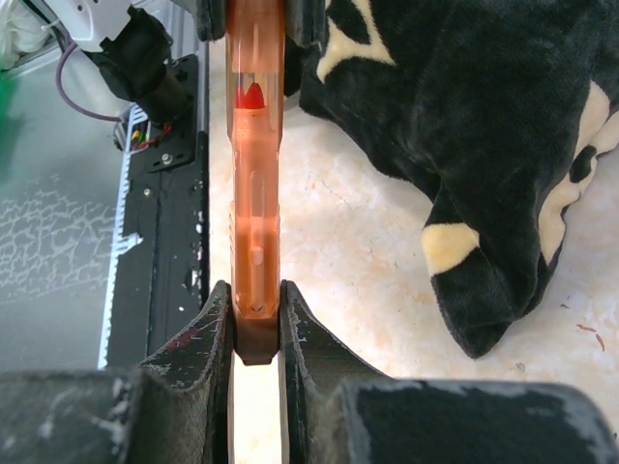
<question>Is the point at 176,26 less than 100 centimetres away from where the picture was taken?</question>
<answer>Yes</answer>
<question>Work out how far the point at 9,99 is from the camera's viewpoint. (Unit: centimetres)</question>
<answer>74.8 centimetres from the camera.</answer>
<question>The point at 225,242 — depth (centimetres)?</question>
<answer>45.8 centimetres or so.</answer>
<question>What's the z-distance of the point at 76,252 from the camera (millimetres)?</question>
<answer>Estimated at 515 millimetres.</answer>
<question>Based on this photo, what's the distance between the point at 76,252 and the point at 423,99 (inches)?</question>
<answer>~17.8 inches</answer>
